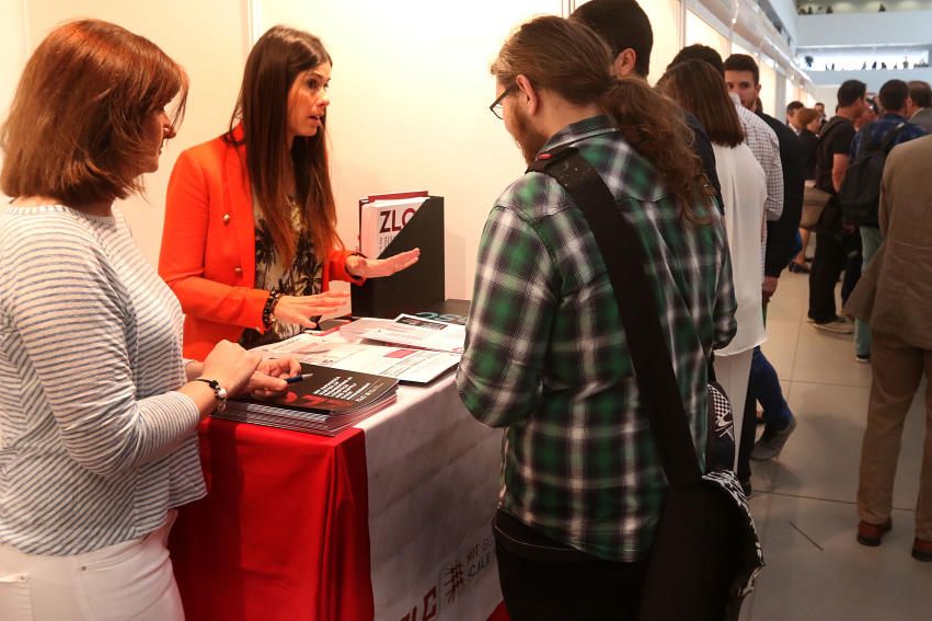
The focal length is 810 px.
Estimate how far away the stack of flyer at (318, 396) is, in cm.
131.0
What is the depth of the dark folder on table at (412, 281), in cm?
257.0
